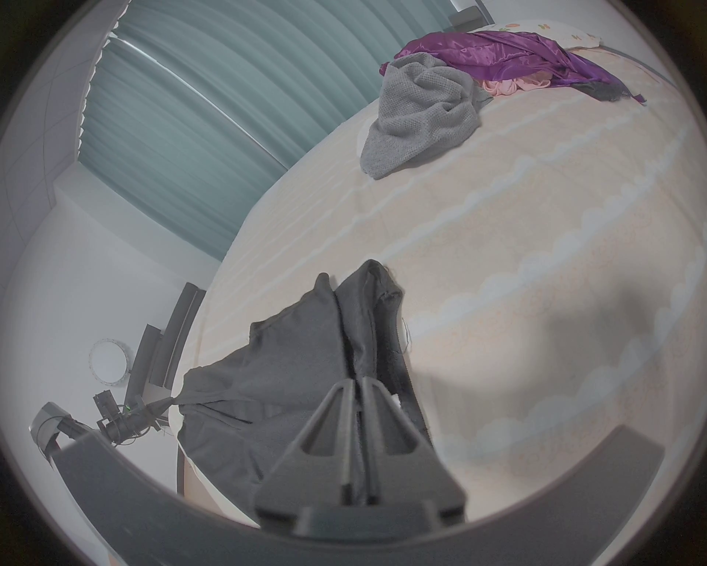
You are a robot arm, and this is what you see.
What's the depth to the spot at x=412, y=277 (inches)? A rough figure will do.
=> Depth: 6 in.
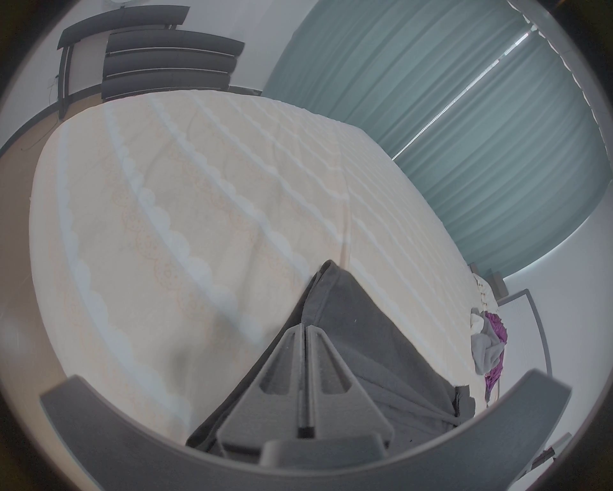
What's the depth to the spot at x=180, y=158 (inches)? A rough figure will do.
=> Depth: 6 in.
